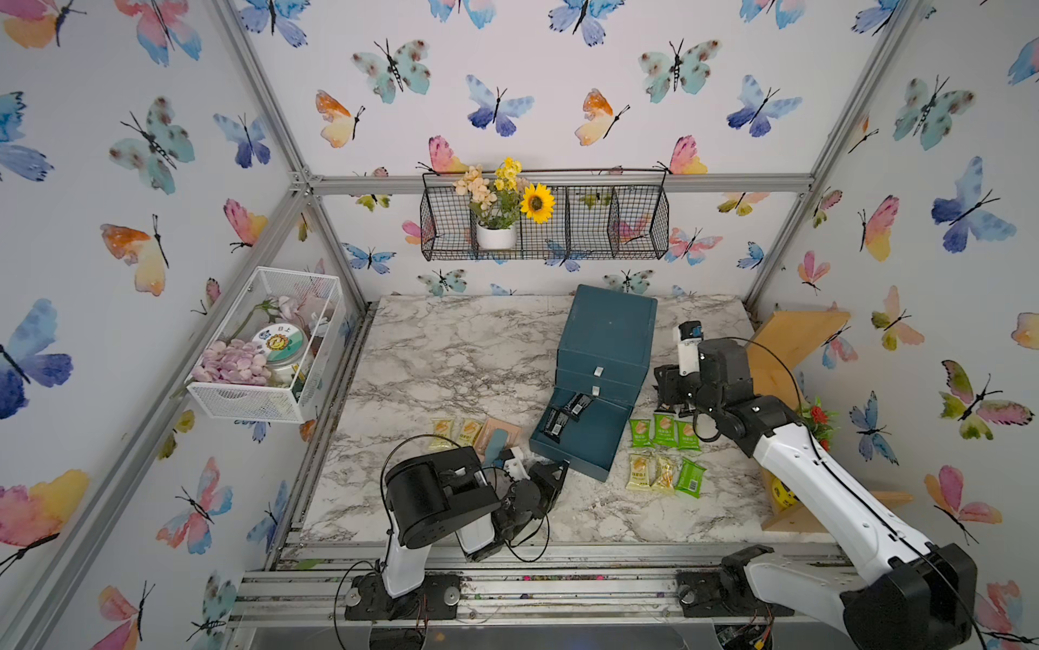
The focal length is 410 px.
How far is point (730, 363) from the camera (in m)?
0.584
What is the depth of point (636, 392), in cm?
88.9
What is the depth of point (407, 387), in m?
1.050
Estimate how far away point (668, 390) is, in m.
0.718
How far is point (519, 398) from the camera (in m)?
1.024
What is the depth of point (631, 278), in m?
1.209
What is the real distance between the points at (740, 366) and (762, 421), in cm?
8.3
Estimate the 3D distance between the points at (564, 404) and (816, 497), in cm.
56.9
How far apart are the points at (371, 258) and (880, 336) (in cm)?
120.1
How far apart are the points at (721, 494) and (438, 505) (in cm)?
65.2
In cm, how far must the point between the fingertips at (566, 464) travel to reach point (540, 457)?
6.8
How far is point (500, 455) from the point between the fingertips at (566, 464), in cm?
14.4
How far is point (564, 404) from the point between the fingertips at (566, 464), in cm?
15.0
